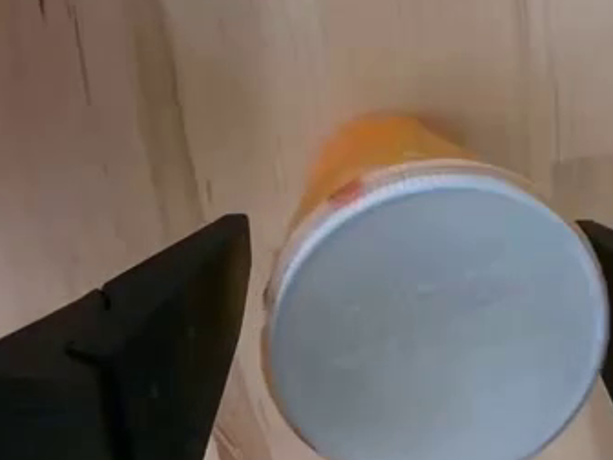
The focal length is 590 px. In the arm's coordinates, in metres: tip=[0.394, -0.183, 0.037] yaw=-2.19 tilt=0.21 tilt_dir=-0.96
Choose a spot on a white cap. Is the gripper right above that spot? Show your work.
White cap: at (433, 316)
Where the gripper would land: (417, 250)
Error right in the picture ≈ -0.003 m
Error up in the picture ≈ 0.003 m
Picture right, in the arm's axes = (cos(yaw), sin(yaw)) = (cos(-2.19), sin(-2.19)) = (-0.580, -0.814)
Picture up, in the arm's axes = (-sin(yaw), cos(yaw)) = (0.814, -0.580)
Move = error right × picture right + error up × picture up = -0.003 × (-0.580, -0.814) + 0.003 × (0.814, -0.580) = (0.004, 0.001) m
Target = tip + move = (0.394, -0.183) + (0.004, 0.001) = (0.398, -0.182) m
Length of the move = √(0.004² + 0.001²) = 0.004 m
Lined up (within 0.02 m)? 0.004 < 0.02, so yes
